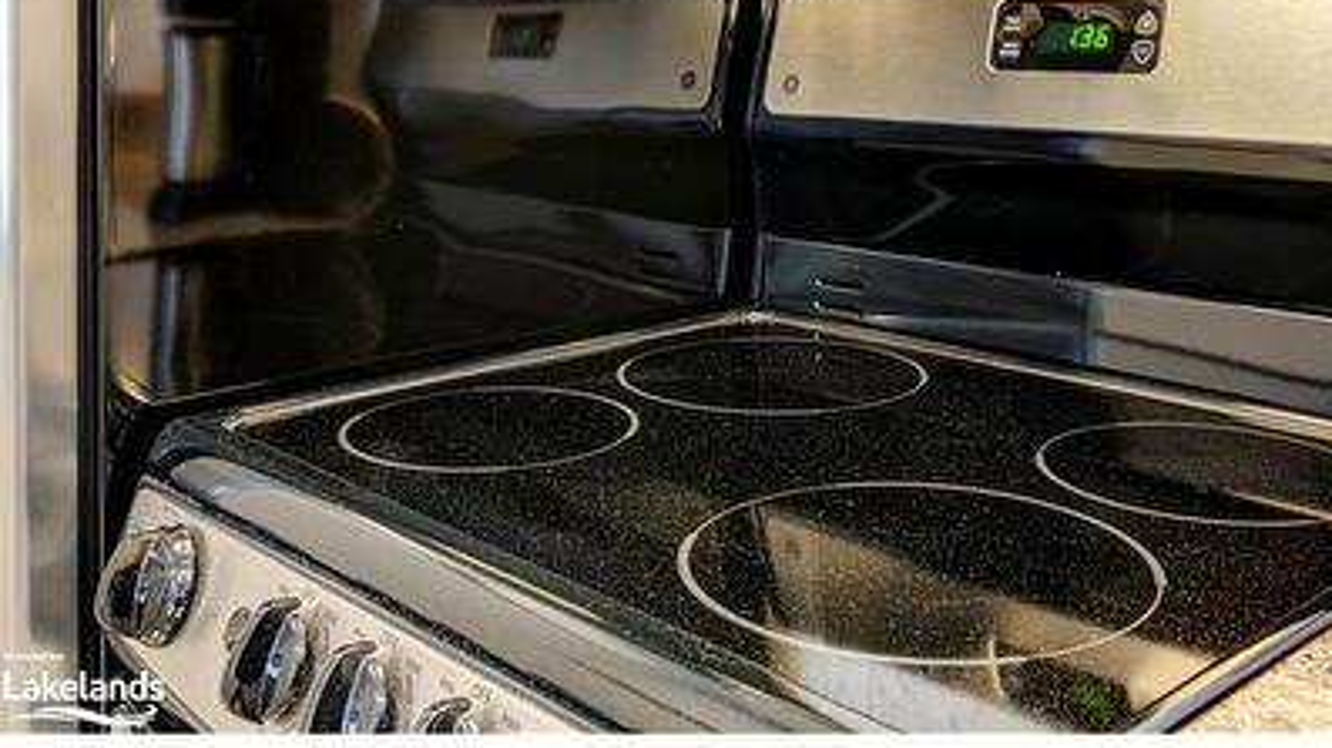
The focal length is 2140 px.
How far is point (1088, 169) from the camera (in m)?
1.326
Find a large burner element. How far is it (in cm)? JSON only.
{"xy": [920, 575], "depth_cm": 102.3}
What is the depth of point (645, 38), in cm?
152.4
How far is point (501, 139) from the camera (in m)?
1.449
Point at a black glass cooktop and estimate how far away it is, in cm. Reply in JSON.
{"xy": [880, 514], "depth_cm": 109.9}
